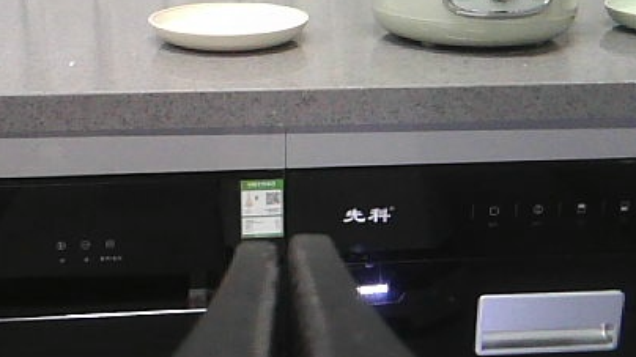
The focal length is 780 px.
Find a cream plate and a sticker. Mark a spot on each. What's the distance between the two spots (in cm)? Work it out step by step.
Cream plate: pixel (208, 18), depth: about 101.3 cm
Sticker: pixel (260, 192), depth: about 79.1 cm
Offset in the image plane: about 21.2 cm
Depth offset = 101.3 - 79.1 = 22.2 cm
Straight-line distance = sqrt(offset in the image plane^2 + depth offset^2) = sqrt(21.2^2 + 22.2^2) = 30.7 cm
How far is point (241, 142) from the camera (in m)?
0.77
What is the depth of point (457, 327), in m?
0.85
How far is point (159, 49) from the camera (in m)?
0.91
